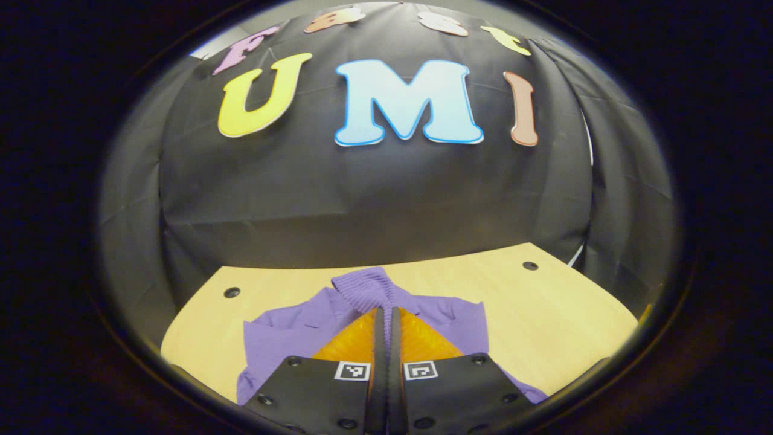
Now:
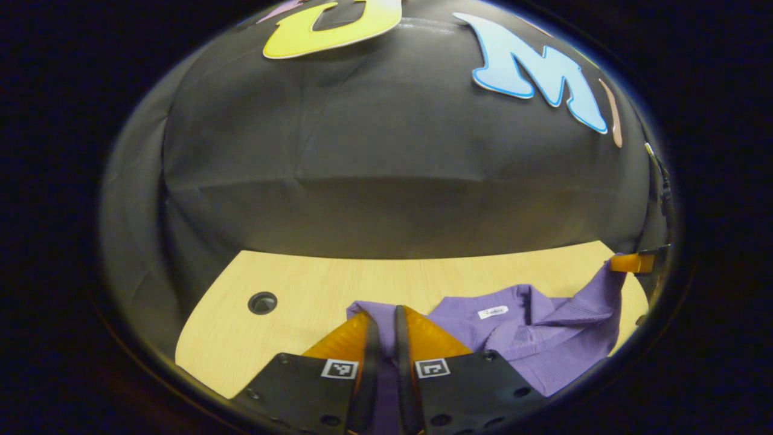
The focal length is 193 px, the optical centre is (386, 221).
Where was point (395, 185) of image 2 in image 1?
[298, 221]
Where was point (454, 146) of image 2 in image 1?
[326, 193]
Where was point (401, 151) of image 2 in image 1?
[297, 201]
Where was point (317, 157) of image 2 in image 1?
[257, 208]
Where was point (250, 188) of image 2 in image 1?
[225, 225]
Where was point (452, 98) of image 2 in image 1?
[321, 162]
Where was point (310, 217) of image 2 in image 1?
[258, 242]
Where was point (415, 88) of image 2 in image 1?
[300, 160]
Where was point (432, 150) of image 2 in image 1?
[313, 198]
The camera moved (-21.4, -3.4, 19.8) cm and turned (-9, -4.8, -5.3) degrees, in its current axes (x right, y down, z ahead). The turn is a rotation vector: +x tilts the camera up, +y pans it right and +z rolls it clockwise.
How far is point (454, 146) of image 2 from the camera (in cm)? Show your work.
Match in image 1: (326, 193)
Lens distortion: too large to triangulate
Depth ≈ 27.6 cm
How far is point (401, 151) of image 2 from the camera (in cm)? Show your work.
Match in image 1: (297, 201)
Lens distortion: too large to triangulate
Depth ≈ 28.4 cm
